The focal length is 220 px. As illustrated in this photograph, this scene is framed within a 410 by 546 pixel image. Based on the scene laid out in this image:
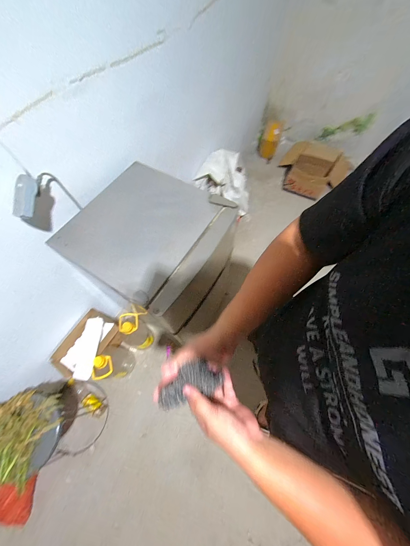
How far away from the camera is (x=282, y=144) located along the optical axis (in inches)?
83.21

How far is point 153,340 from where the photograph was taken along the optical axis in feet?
4.23

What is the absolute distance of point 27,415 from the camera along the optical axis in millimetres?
871

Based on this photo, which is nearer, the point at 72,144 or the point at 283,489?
the point at 283,489

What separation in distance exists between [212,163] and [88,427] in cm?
183.0

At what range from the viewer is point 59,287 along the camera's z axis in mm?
1279

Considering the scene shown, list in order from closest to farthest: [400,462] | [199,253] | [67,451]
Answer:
[400,462]
[199,253]
[67,451]

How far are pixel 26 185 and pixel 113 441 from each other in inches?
52.36

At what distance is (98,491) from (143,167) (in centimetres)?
158.0

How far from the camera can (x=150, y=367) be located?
4.435 ft

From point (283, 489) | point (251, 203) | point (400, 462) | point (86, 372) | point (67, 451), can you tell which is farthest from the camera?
point (251, 203)

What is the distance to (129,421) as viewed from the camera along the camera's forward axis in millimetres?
1249

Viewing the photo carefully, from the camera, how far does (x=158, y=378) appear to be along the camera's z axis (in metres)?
1.35

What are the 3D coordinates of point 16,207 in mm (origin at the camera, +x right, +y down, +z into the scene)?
(-506, -177, 582)

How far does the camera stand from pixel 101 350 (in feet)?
3.67

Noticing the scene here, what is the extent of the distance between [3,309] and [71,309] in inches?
13.00

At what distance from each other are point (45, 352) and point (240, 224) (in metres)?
1.60

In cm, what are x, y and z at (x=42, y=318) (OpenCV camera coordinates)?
(-100.3, 28.5, 133.9)

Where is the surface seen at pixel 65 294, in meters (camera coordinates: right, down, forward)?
(-0.891, 0.140, 1.387)

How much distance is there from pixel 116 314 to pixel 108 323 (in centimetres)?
27.3

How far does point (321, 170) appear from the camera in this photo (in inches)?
63.92

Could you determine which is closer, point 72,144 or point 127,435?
point 72,144

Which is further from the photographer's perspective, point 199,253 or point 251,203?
point 251,203
